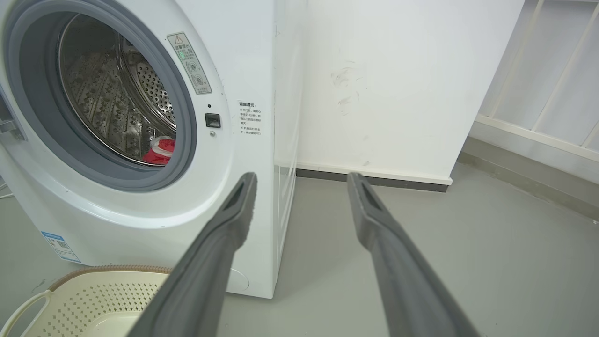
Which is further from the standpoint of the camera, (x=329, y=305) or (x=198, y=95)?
(x=329, y=305)

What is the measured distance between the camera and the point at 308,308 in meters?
0.582

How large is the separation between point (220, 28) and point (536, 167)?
5.433 feet

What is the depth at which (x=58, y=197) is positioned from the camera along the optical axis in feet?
1.530

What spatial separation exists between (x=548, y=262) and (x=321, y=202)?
0.795 m

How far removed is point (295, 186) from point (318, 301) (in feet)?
1.662

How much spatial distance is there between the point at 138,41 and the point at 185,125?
12.5 cm

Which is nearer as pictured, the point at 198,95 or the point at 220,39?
the point at 220,39

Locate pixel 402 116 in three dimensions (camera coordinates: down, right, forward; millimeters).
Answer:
(-192, 406, 893)

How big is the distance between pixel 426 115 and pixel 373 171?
302 millimetres

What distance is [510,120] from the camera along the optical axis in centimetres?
122.3

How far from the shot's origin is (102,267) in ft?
1.565

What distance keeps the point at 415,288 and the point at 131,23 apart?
1.328ft

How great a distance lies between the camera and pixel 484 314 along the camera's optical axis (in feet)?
1.902

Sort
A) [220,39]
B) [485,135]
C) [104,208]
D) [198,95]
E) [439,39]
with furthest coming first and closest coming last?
[485,135], [439,39], [104,208], [198,95], [220,39]

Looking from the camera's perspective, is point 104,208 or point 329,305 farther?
point 329,305

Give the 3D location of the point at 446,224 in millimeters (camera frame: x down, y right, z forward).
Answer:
(223, 560, 858)

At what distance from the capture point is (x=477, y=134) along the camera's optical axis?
1.393 m

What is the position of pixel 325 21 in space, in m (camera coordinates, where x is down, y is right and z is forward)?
(-0.479, 0.092, 0.765)

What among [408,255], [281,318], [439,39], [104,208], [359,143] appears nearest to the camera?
[408,255]

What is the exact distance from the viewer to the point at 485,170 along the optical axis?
121.4cm

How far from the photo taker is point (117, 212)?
49.0cm

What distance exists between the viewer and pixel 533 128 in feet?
3.798
